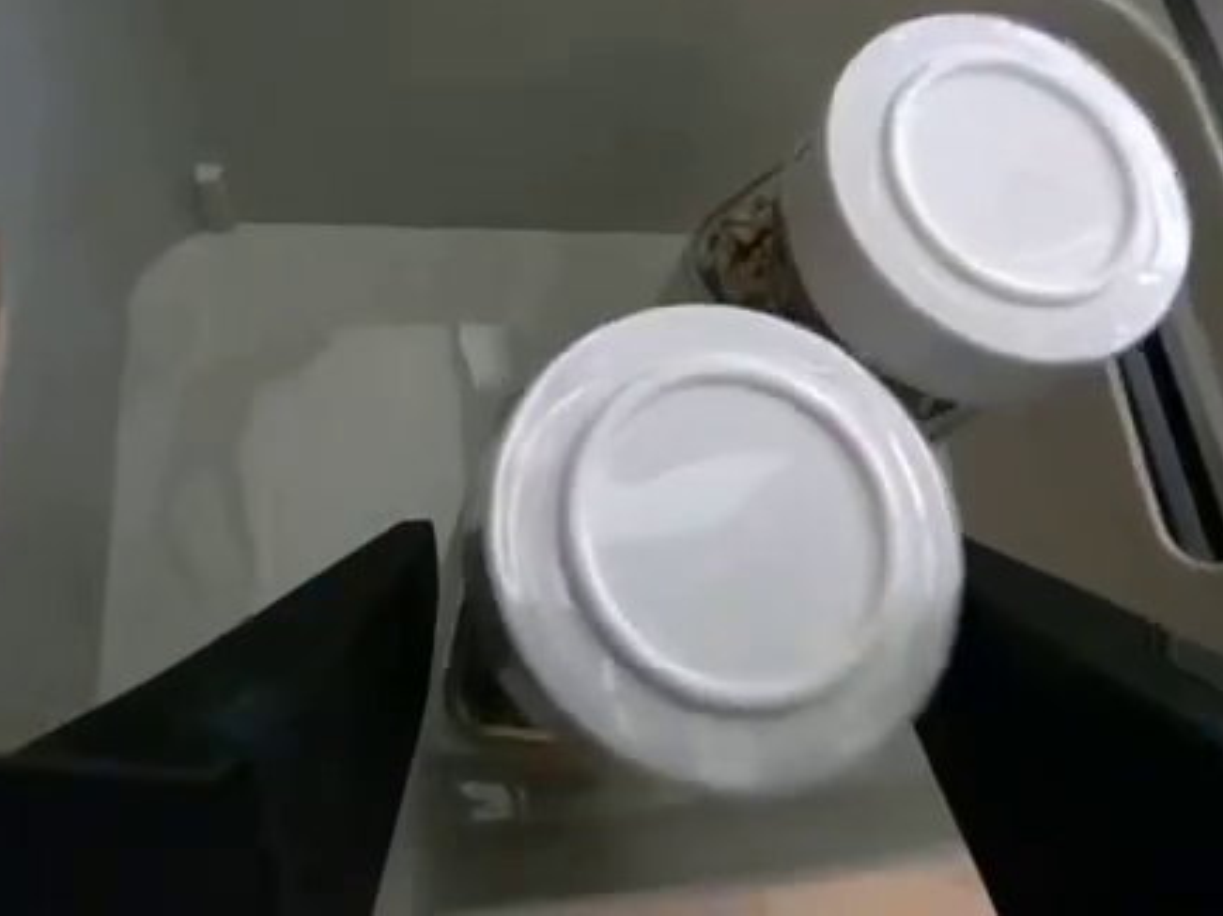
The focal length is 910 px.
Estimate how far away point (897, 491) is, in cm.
8.4
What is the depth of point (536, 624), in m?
0.07
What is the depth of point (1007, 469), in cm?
19.0
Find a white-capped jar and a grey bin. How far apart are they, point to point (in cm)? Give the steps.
White-capped jar: pixel (717, 528), depth ~ 8.0 cm
Grey bin: pixel (38, 271), depth ~ 14.4 cm
Offset across the image ~ 10.3 cm
Depth offset = 14.4 - 8.0 = 6.4 cm
Straight-line distance = sqrt(offset across the image**2 + depth offset**2) = sqrt(10.3**2 + 6.4**2) = 12.1 cm
